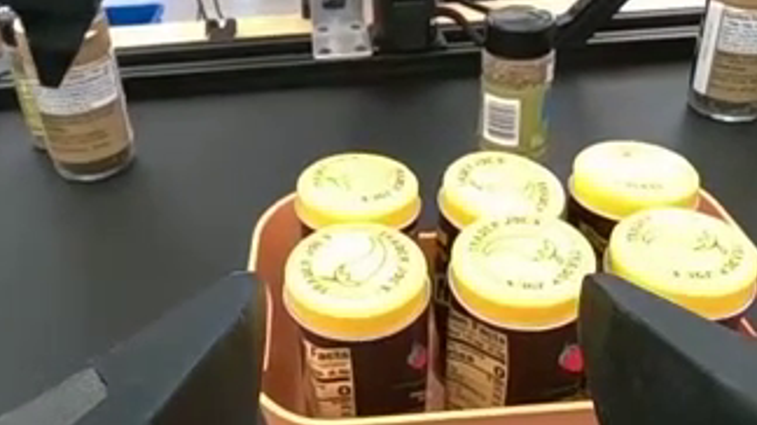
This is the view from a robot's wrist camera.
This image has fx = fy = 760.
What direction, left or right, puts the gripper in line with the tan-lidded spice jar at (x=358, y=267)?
left
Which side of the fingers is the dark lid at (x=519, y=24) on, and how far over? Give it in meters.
0.089 meters right
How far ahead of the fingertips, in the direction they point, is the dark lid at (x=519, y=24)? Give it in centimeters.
37.6 centimeters
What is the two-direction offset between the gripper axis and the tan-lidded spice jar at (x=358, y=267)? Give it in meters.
0.010 meters left, 0.059 meters down
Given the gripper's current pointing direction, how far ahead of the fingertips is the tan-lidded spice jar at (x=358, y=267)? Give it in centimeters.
13.7 centimeters
